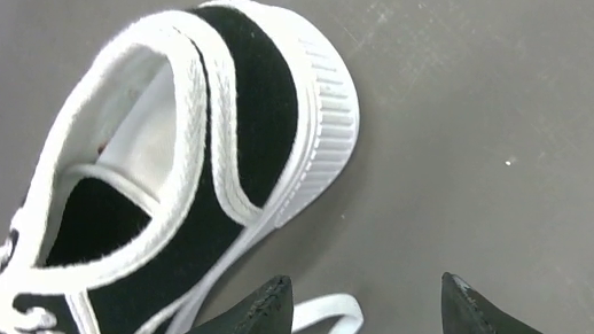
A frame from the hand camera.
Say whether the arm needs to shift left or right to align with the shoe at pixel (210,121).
left
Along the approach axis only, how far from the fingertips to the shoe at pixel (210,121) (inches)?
0.6
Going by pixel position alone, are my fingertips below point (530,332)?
no
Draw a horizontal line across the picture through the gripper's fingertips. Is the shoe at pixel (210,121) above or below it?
above
